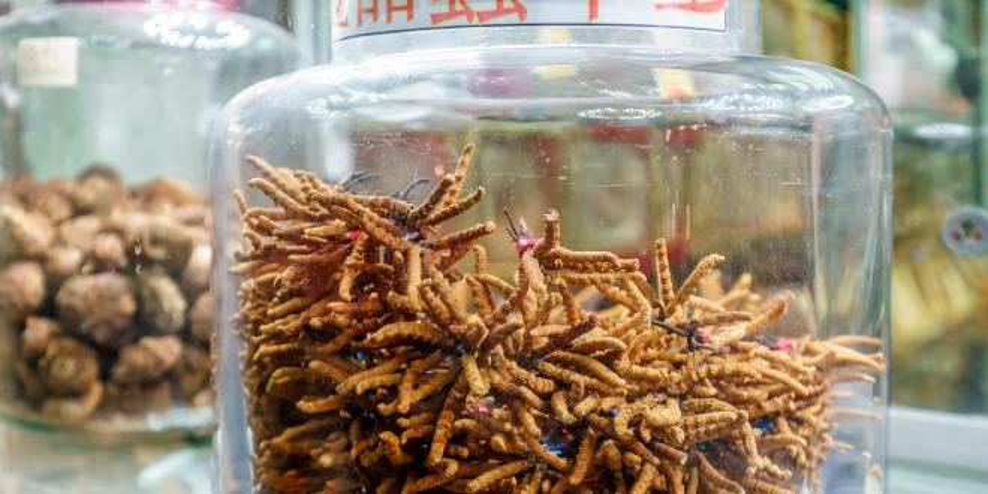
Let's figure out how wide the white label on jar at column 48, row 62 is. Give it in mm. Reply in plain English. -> The estimated width of the white label on jar at column 48, row 62 is 34 millimeters.
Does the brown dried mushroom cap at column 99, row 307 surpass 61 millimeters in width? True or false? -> False.
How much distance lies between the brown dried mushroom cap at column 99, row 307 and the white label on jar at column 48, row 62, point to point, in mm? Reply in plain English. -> The distance from the brown dried mushroom cap at column 99, row 307 to the white label on jar at column 48, row 62 is 148 millimeters.
